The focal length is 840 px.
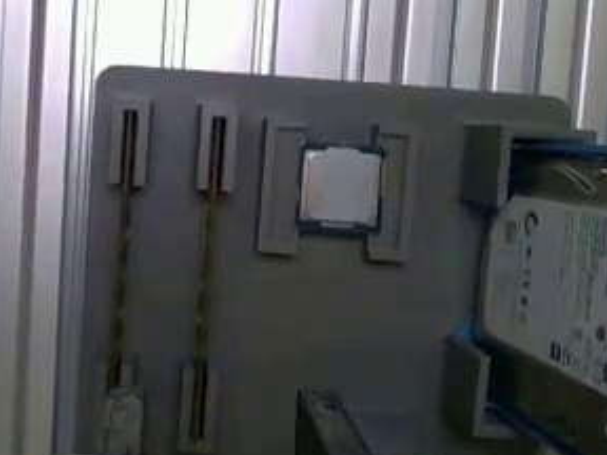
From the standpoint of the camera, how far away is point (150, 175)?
34.7cm

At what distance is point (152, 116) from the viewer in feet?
1.129

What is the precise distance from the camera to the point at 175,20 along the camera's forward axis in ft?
1.152

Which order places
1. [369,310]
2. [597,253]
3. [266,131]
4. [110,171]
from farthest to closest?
[369,310] > [266,131] > [110,171] > [597,253]

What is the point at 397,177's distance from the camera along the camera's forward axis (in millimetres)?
360

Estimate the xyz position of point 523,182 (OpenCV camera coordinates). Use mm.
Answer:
(84, -18, 341)

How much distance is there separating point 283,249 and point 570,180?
0.371 ft

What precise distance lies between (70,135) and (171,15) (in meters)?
0.068

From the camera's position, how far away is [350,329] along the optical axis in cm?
37.3

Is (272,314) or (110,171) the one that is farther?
(272,314)

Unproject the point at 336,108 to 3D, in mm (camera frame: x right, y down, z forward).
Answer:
(13, -51, 359)

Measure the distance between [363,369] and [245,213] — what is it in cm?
8.6

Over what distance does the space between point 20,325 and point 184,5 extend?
0.517 feet

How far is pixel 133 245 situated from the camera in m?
0.350

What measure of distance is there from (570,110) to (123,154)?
196 mm

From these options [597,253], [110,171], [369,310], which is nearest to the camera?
[597,253]

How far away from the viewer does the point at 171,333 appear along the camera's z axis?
357mm

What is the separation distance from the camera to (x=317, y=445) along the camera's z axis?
14.4 centimetres

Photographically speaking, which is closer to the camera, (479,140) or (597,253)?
(597,253)

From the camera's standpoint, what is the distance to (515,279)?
345mm

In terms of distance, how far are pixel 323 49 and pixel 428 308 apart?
121 millimetres

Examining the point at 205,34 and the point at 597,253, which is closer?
the point at 597,253

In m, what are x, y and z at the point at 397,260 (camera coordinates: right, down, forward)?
(0.038, 0.013, 0.364)
